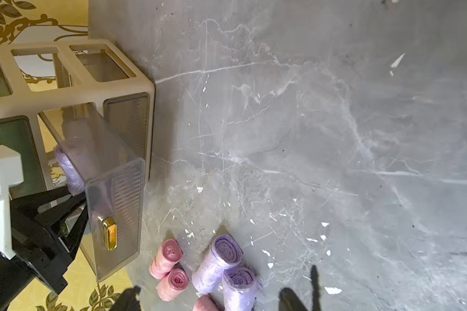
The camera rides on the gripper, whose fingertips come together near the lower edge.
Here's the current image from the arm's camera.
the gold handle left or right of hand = left
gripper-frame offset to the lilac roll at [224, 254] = right by 2.5 centimeters; down by 16.3 centimeters; forward by 17.7 centimeters
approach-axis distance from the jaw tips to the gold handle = 17.0 centimeters
